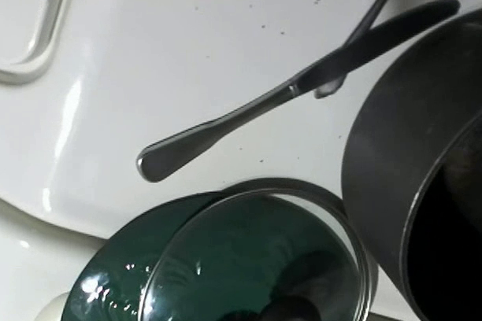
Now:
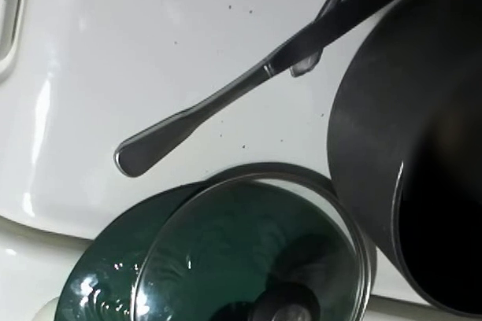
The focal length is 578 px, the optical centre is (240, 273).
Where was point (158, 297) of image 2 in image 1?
[166, 300]
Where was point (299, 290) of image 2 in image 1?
[303, 305]
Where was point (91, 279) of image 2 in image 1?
[102, 278]
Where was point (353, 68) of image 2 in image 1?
[375, 95]
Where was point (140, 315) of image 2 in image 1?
[147, 317]
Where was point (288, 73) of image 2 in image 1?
[312, 94]
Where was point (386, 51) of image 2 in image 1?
[408, 83]
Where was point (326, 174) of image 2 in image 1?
[338, 194]
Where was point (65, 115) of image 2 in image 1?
[93, 117]
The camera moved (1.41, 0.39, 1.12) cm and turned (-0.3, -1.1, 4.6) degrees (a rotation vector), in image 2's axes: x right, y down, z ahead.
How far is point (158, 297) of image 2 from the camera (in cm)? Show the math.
Same point in image 1: (166, 300)
Lens distortion: small
Corrected for the turn = (166, 300) rotated by (0.3, 1.1, -4.6) degrees = (180, 302)
Shift in x = 180 - 158 = 22 px
Pixels from centre = 180 - 240 = -60 px
Depth = (focal length × move right - pixels from centre × move ahead) / shift = (578 × 1.41 - (-60) × 1.12) / 22 = (814.98 - (-67.2)) / 22 = 882.18 / 22 = 40.1 cm
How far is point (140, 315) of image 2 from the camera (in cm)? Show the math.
Same point in image 1: (147, 317)
Lens distortion: small
Corrected for the turn = (147, 317) rotated by (0.3, 1.1, -4.6) degrees = (162, 321)
Shift in x = 162 - 140 = 22 px
Pixels from centre = 162 - 240 = -78 px
Depth = (focal length × move right - pixels from centre × move ahead) / shift = (578 × 1.41 - (-78) × 1.12) / 22 = (814.98 - (-87.36)) / 22 = 902.34 / 22 = 41.0 cm
